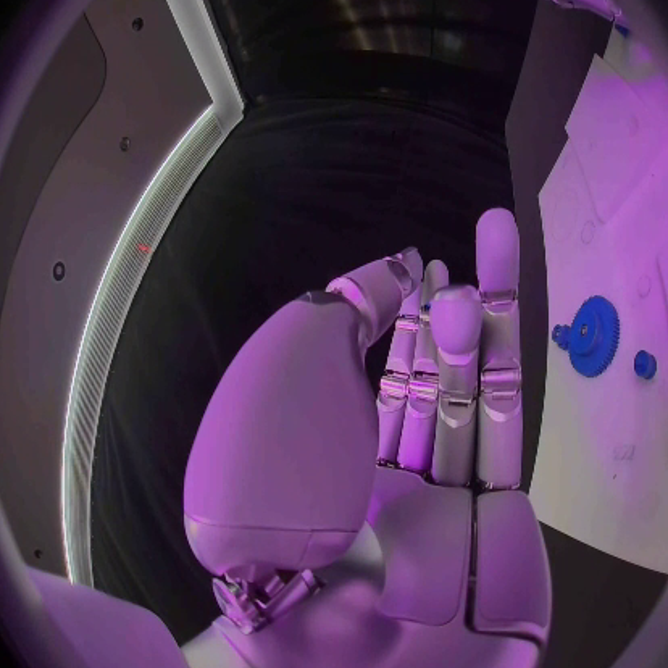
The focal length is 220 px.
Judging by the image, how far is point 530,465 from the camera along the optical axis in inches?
7.01

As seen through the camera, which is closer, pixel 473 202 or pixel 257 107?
pixel 473 202

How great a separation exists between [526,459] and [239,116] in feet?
6.615

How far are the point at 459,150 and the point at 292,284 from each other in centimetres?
78.4

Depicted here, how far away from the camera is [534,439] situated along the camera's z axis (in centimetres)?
18.2

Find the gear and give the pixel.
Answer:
(592,336)

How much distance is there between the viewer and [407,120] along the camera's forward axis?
795 mm

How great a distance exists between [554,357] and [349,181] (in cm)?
78.2

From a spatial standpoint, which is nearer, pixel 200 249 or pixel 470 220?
pixel 470 220

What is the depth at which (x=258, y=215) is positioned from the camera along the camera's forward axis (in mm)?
841

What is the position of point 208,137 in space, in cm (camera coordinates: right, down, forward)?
(-87.8, -106.4, 115.8)

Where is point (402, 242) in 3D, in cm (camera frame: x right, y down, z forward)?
(20.7, -22.5, 63.2)

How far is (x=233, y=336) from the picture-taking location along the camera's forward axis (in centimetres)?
71.8

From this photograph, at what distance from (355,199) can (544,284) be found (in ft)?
2.103

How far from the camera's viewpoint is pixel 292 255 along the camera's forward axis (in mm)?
731

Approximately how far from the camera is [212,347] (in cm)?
73.5

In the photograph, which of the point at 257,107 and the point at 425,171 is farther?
the point at 257,107

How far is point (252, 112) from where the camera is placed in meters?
1.225
